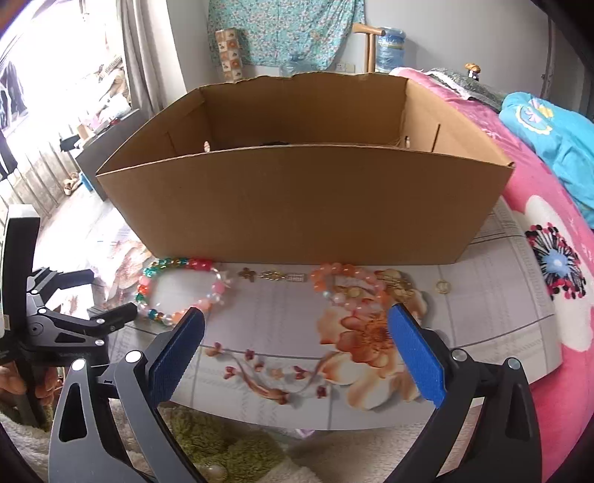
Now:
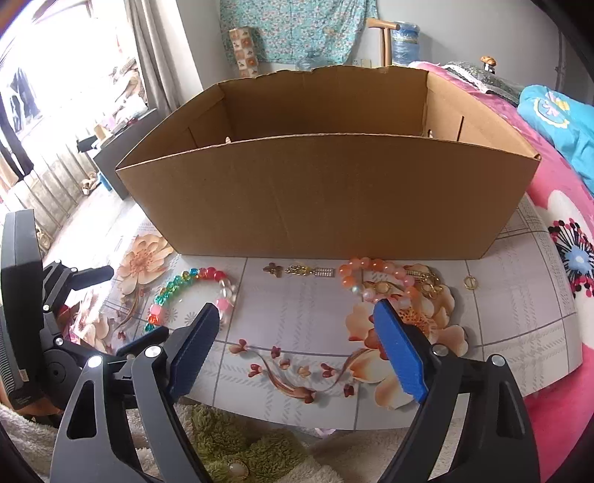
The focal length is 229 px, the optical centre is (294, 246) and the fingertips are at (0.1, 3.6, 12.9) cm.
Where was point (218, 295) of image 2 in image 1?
[194, 299]
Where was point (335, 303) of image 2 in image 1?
[306, 307]
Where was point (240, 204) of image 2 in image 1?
[213, 212]
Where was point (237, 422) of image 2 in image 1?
[215, 424]
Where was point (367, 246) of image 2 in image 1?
[337, 251]
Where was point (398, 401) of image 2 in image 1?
[371, 403]
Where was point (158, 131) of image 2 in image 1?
[137, 136]
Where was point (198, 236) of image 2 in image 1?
[174, 242]
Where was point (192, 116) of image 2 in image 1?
[172, 120]
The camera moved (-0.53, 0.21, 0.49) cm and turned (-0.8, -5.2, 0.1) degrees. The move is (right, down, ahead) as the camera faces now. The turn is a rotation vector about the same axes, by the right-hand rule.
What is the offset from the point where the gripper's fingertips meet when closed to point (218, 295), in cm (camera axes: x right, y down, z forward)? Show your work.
In image 1: (194, 299)
Lens distortion: small
Corrected for the turn = (194, 299) rotated by (0.8, 5.2, -0.1) degrees = (218, 294)
Parallax in y = 294 - 295 = -1 px, too small to triangulate
Estimated depth: about 18.3 cm
Right of the camera: about -6.4 cm
Down from the camera: about 4.2 cm
From the fingertips = (right, down, depth) - fingertips = (-6.4, 4.2, 18.3) - (0.1, 3.6, 12.9) = (-6.5, 0.6, 5.4) cm
Between the fingers? no
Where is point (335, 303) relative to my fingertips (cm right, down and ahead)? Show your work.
In image 1: (306, 307)
Lens distortion: small
Corrected for the turn = (306, 307) rotated by (0.8, 5.2, -0.1) degrees = (327, 304)
Parallax in x = 327 - 335 = -8 px, too small to triangulate
Estimated depth: about 16.5 cm
Right of the camera: about 3.0 cm
Down from the camera: about 4.3 cm
From the fingertips = (right, down, depth) - fingertips = (3.0, 4.3, 16.5) - (0.1, 3.6, 12.9) = (2.9, 0.7, 3.6) cm
Between the fingers? no
